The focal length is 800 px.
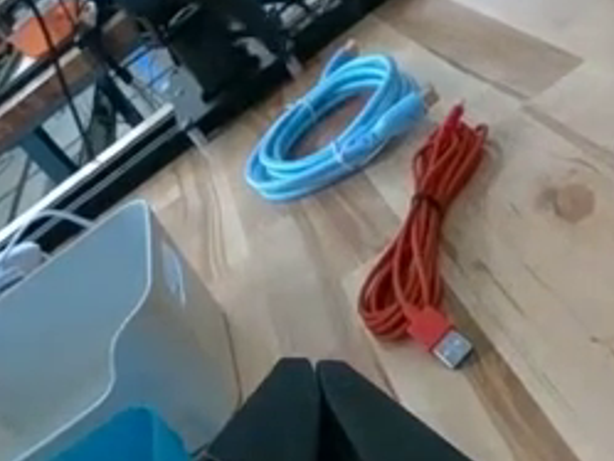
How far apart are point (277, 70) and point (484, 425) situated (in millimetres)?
491

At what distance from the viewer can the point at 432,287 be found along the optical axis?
36.9 centimetres

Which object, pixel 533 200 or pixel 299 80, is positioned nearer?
pixel 533 200

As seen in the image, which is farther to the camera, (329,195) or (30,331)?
(329,195)

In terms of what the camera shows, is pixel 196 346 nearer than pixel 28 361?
Yes

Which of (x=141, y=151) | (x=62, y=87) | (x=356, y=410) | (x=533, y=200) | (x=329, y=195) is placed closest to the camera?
(x=356, y=410)

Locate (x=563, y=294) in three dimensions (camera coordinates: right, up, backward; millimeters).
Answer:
(102, -26, -326)

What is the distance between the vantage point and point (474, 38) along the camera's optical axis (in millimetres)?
562

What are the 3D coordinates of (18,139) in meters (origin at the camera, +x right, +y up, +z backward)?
(-0.666, 0.210, -1.810)

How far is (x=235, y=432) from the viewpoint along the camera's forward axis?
0.263 ft

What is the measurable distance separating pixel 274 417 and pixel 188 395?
298mm

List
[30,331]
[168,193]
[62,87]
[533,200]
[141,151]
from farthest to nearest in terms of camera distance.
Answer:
1. [62,87]
2. [141,151]
3. [168,193]
4. [30,331]
5. [533,200]

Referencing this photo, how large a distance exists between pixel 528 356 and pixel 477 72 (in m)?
0.26

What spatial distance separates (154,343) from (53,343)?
0.15 m

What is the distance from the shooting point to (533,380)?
0.985ft

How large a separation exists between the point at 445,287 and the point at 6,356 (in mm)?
277

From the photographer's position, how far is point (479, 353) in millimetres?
328

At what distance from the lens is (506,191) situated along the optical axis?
403 millimetres

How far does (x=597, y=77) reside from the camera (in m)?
0.43

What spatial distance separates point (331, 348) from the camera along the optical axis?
38.7 centimetres

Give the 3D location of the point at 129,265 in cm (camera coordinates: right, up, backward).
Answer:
(-10.6, -2.1, -47.0)

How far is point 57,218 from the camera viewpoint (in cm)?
76.3

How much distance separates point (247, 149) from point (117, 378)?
0.34 metres
